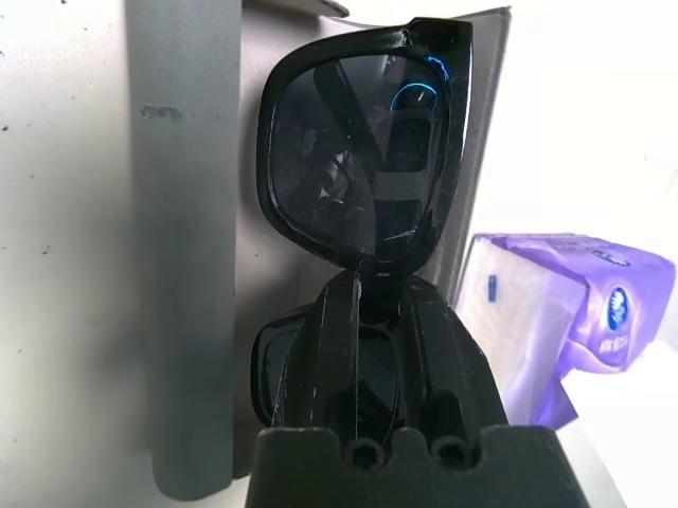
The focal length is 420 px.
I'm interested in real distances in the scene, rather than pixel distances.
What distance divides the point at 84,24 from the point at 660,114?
1.208ft

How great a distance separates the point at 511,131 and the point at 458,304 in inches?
3.61

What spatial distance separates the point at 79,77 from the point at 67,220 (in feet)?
0.116

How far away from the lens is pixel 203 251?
10.7 centimetres

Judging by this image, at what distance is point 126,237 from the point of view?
0.115 metres

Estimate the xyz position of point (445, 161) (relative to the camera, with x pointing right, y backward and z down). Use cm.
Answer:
(2.7, -10.4, -2.2)

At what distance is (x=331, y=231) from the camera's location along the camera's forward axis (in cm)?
11.5

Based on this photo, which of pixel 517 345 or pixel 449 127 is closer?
pixel 449 127

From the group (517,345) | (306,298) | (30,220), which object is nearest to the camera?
(30,220)

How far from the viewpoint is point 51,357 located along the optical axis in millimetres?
113

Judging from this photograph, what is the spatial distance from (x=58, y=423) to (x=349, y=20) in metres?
0.154

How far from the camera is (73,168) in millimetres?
103

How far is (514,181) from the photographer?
22.2 centimetres

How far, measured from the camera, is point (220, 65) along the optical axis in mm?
91

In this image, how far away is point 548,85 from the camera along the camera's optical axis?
0.213 metres

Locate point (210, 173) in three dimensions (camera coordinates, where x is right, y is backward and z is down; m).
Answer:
(-0.030, -0.098, -0.018)

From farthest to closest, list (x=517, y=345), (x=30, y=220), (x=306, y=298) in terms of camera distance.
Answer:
(x=517, y=345)
(x=306, y=298)
(x=30, y=220)

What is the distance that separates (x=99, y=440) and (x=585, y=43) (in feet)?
0.931

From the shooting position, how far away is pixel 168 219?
10.6cm

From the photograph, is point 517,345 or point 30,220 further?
point 517,345

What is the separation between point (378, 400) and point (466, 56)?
0.310 ft

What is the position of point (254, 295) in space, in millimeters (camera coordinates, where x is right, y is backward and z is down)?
(-29, -145, 16)

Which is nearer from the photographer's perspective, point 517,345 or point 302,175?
point 302,175
